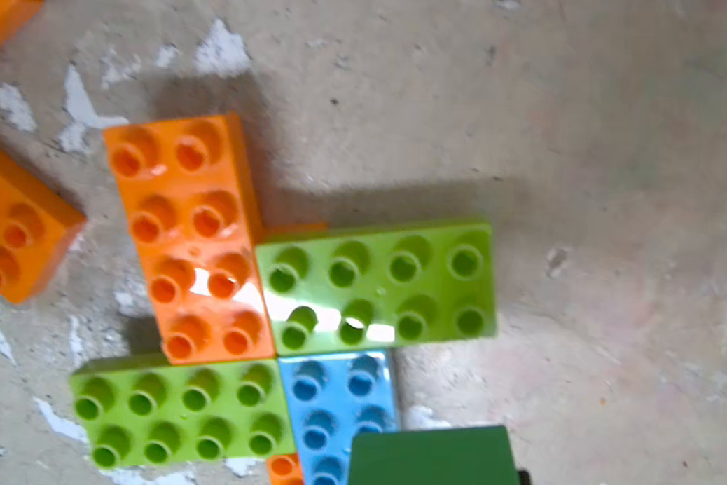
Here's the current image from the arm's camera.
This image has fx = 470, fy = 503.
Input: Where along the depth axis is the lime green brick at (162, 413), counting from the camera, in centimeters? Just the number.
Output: 14.5
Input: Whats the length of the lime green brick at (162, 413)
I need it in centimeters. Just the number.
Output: 6.1
